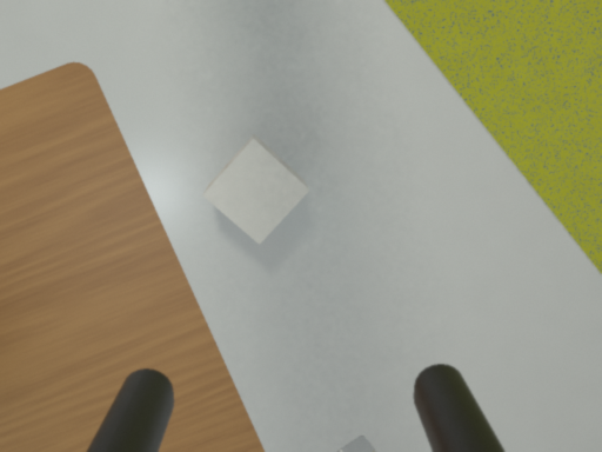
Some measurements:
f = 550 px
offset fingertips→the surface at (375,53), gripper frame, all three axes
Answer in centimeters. right: 6.5 cm, up: 7.1 cm, forward: 34.6 cm
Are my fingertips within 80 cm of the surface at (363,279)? yes
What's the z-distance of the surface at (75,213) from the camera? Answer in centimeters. approximately 42.7 cm
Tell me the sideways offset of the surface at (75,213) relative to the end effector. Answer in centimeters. left: 16.8 cm
